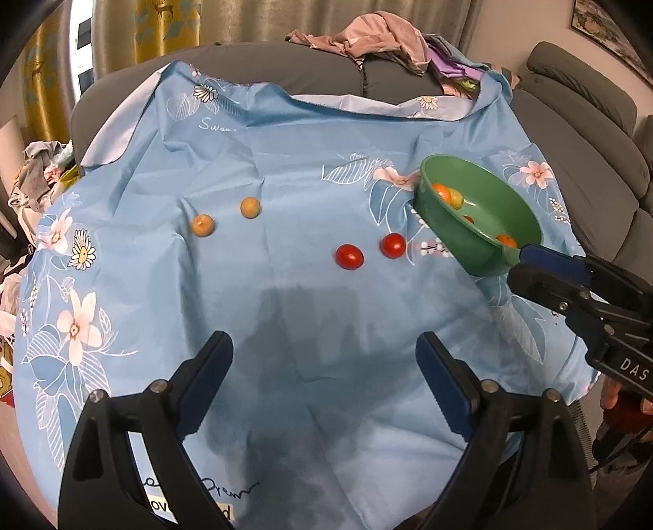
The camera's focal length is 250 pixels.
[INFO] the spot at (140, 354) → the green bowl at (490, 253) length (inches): 14.6
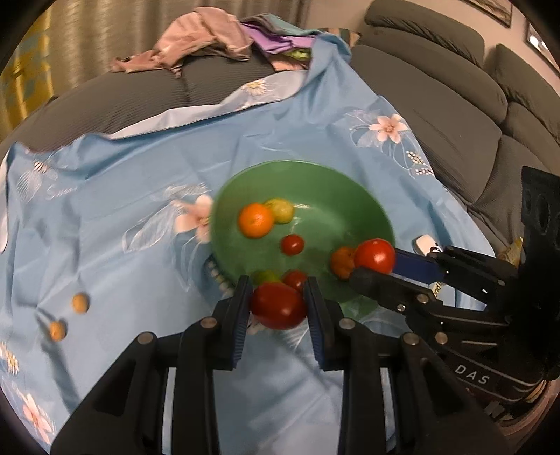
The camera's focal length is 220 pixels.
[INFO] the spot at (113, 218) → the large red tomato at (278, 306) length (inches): 12.5
